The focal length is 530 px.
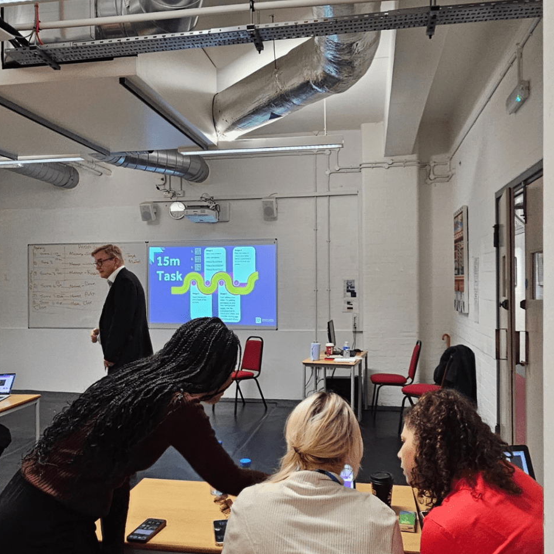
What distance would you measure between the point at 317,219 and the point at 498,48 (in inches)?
131

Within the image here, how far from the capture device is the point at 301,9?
4.37 meters

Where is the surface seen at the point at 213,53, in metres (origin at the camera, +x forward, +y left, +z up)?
(5.05, 0.61, 2.12)

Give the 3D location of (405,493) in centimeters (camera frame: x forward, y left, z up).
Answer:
(204, -50, -84)

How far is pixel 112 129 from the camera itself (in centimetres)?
437

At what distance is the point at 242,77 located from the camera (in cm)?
557

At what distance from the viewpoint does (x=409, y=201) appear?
6.64m

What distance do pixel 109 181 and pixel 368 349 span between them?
14.2 ft

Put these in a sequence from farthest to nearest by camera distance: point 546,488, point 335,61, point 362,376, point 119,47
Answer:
point 362,376 → point 335,61 → point 119,47 → point 546,488

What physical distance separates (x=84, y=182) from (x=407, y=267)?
4725 millimetres

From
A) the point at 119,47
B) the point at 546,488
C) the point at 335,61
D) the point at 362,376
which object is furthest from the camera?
the point at 362,376

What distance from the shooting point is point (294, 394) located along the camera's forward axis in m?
7.11

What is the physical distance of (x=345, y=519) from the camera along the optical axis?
3.92 ft

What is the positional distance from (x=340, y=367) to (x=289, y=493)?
4964 millimetres

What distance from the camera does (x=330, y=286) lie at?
7.07 metres

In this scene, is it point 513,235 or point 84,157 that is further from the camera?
point 84,157

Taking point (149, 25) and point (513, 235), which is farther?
point (513, 235)

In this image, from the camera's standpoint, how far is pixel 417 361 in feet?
19.2

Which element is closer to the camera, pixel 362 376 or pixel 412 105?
pixel 412 105

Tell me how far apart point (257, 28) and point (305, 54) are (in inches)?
49.6

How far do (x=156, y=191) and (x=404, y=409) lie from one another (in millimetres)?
4412

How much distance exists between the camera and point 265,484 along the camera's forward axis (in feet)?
4.21

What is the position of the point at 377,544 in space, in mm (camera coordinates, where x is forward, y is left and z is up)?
(1191, -229, -608)
